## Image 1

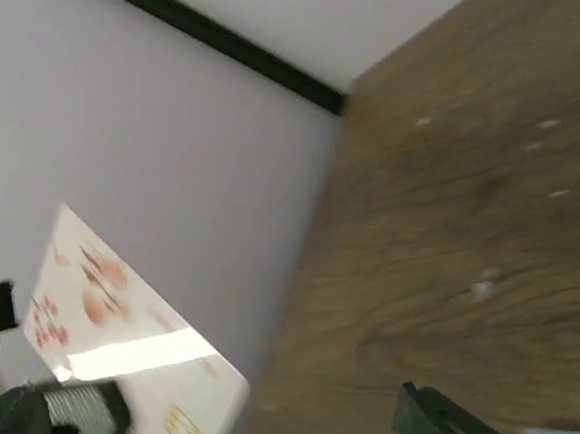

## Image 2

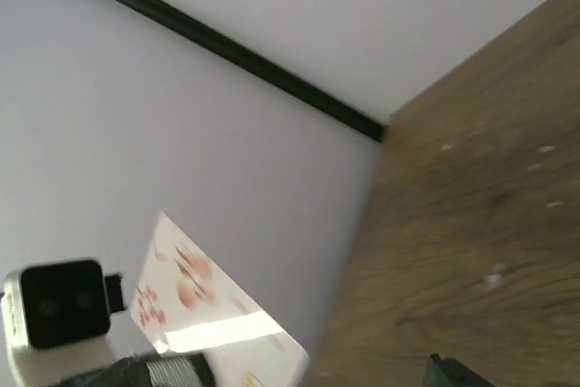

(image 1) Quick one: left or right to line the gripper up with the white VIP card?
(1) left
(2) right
1
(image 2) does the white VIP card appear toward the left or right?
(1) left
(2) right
1
